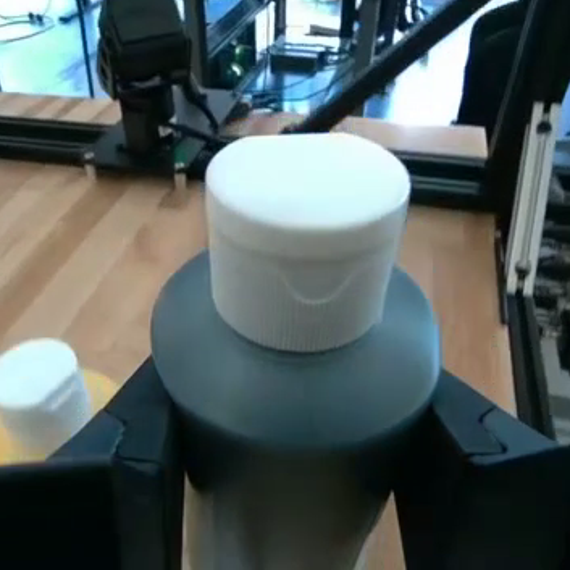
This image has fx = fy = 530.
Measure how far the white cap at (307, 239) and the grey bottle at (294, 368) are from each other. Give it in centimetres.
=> Around 2.1 centimetres
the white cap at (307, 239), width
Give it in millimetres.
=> Around 26 millimetres
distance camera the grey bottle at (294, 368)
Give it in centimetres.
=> Around 7.5 centimetres
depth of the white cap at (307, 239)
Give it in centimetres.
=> Around 6.3 centimetres
